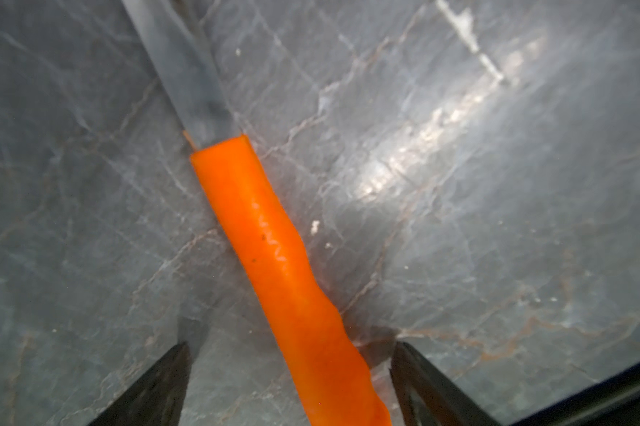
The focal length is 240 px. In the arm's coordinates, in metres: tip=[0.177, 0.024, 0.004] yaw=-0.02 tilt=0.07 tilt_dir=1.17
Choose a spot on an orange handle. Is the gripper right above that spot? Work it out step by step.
Orange handle: pixel (327, 366)
Where the gripper would land: (290, 346)
Offset right in the image ~ 0.011 m
Offset up in the image ~ 0.011 m (as if seen from straight overhead; perspective puts the point's pixel below the landing spot)
Image right, in the arm's axes = (cos(yaw), sin(yaw)) = (cos(-0.02), sin(-0.02)) = (1.000, -0.020)
Image up, in the arm's axes = (-sin(yaw), cos(yaw)) = (0.020, 1.000)
Move = offset right * image right + offset up * image up = 0.011 * (1.000, -0.020) + 0.011 * (0.020, 1.000) = (0.011, 0.011) m
New position = tip + move = (0.177, 0.024) + (0.011, 0.011) = (0.188, 0.035) m
Length of the move = sqrt(0.011**2 + 0.011**2) = 0.016 m
Lined up (within 0.02 m)? 0.016 < 0.02, so yes
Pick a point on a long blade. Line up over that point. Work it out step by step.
Long blade: pixel (166, 24)
Where the gripper would land: (290, 346)
Offset right in the image ~ -0.028 m
Offset up in the image ~ 0.098 m
Image right, in the arm's axes = (cos(yaw), sin(yaw)) = (cos(-0.02), sin(-0.02)) = (1.000, -0.020)
Image up, in the arm's axes = (-sin(yaw), cos(yaw)) = (0.020, 1.000)
Move = offset right * image right + offset up * image up = -0.028 * (1.000, -0.020) + 0.098 * (0.020, 1.000) = (-0.026, 0.099) m
New position = tip + move = (0.177, 0.024) + (-0.026, 0.099) = (0.151, 0.123) m
Length of the move = sqrt((-0.026)**2 + 0.099**2) = 0.102 m
Lined up before moving (within 0.02 m)? 0.102 >= 0.02, so no
